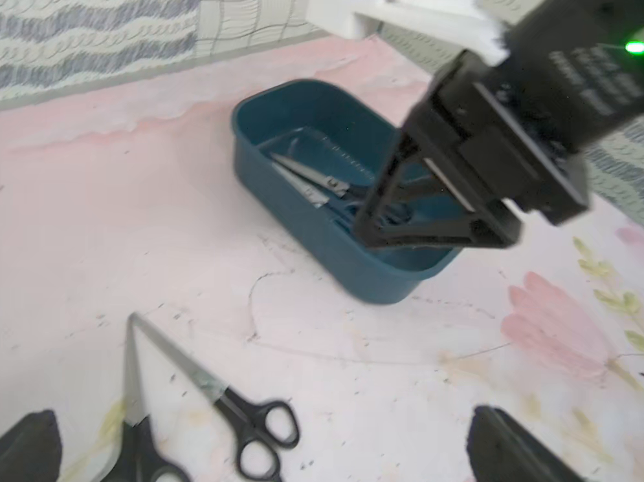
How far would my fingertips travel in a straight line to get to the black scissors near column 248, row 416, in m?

0.234

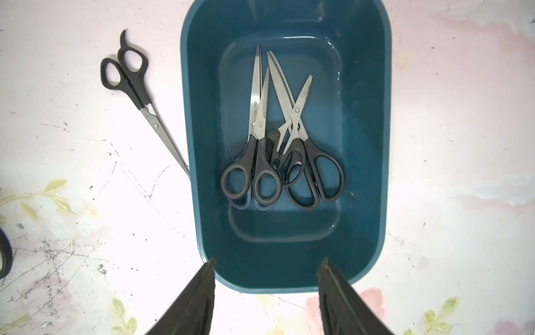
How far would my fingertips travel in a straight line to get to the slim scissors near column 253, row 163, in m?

0.117

